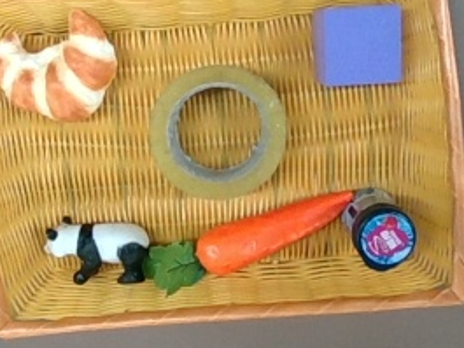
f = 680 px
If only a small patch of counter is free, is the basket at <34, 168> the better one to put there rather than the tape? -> No
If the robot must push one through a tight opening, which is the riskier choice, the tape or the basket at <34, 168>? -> The basket
